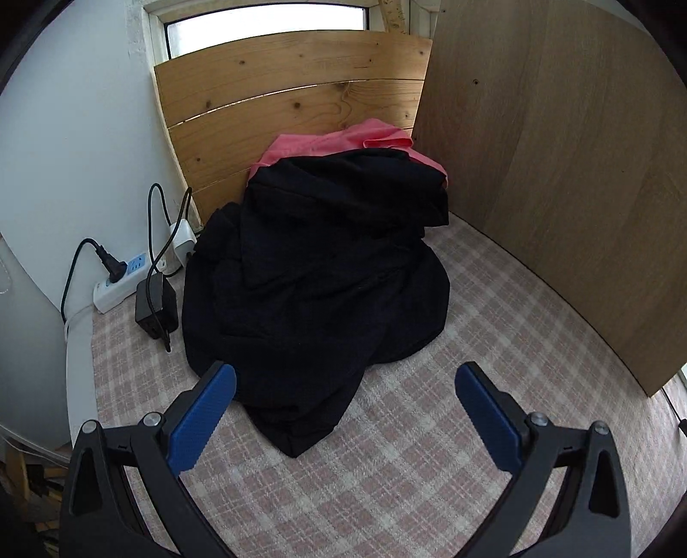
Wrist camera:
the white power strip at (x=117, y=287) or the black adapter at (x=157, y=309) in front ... The black adapter
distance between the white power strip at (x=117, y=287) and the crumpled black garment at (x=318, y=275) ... 27.1 cm
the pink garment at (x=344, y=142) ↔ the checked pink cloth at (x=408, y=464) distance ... 29.7 cm
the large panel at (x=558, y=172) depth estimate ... 21.2 cm
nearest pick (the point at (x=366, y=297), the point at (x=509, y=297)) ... The point at (x=366, y=297)
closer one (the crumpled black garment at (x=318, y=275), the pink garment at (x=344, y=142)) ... The crumpled black garment
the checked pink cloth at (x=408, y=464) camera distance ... 15.5 cm
